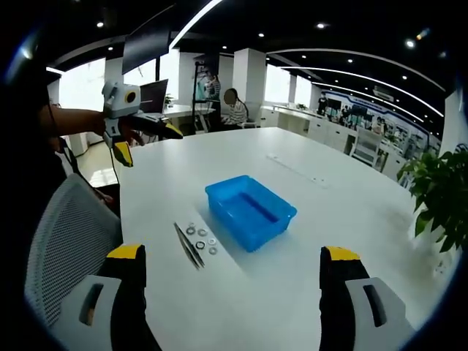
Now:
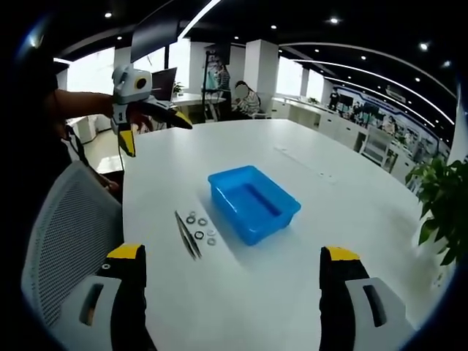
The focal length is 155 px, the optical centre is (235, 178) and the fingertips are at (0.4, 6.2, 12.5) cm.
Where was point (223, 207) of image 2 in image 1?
[221, 216]
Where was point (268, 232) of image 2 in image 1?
[267, 238]
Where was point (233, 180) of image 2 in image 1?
[230, 190]
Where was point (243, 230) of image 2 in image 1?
[242, 238]
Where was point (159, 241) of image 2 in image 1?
[160, 252]
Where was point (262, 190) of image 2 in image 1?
[259, 198]
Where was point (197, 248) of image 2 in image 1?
[199, 258]
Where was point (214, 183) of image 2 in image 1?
[211, 193]
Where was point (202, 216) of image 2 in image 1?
[202, 227]
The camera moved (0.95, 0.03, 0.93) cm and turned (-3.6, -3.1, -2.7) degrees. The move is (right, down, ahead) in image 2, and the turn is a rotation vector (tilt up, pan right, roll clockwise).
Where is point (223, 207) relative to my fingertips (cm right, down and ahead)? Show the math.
In image 1: (221, 216)
Lens distortion: small
With the camera's turn undone = (221, 216) rotated by (3.6, 3.1, 2.7) degrees = (228, 205)
Shift in x = 228 - 223 = 5 px, too small to triangulate
Depth by eye ≈ 30.2 cm
Right of the camera = (x - centre x) · depth / focal length = (223 - 235) · 30.2 / 155 = -2.3 cm
Down from the camera = (y - centre y) · depth / focal length = (207 - 178) · 30.2 / 155 = 5.7 cm
Offset = (right, down, depth) - fingertips = (-2.3, 5.7, 30.2) - (0.4, 6.2, 12.5) = (-2.7, -0.5, 17.7) cm
Is that point where the fingertips would close? no
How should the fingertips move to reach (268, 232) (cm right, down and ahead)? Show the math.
In image 1: (267, 238)
Lens distortion: small
With the camera's turn undone = (267, 238) rotated by (3.6, 3.1, 2.7) degrees = (272, 229)
Shift in x = 272 - 268 = 4 px, too small to triangulate
Depth by eye ≈ 25.2 cm
Right of the camera ≈ 5.8 cm
Down from the camera ≈ 9.4 cm
Offset = (right, down, depth) - fingertips = (5.8, 9.4, 25.2) - (0.4, 6.2, 12.5) = (5.4, 3.2, 12.7) cm
Is that point where the fingertips would close? no
